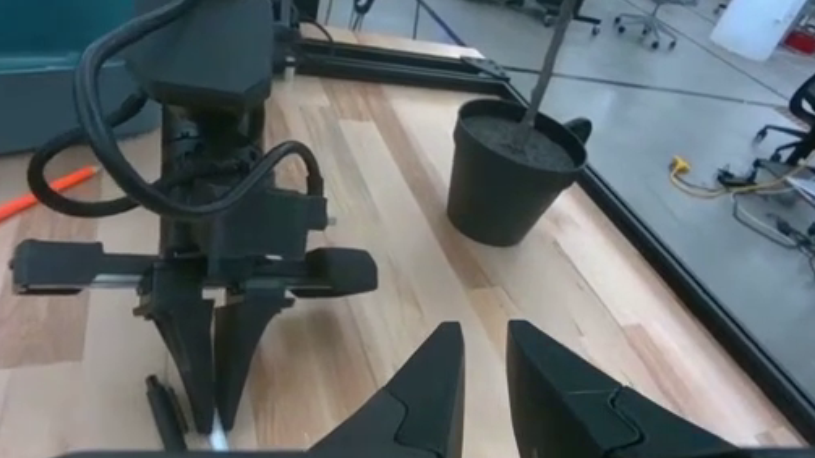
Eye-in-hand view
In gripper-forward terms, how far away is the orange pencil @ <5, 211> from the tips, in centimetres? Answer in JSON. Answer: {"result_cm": 24.8}
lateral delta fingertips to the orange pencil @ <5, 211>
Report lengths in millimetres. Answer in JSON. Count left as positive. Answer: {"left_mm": 305}
